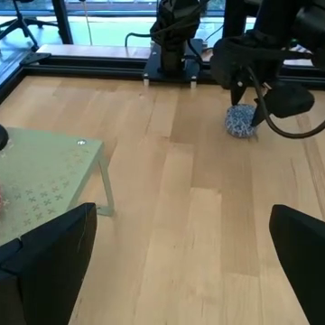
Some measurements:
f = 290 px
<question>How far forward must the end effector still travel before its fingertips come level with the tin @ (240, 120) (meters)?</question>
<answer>0.421</answer>
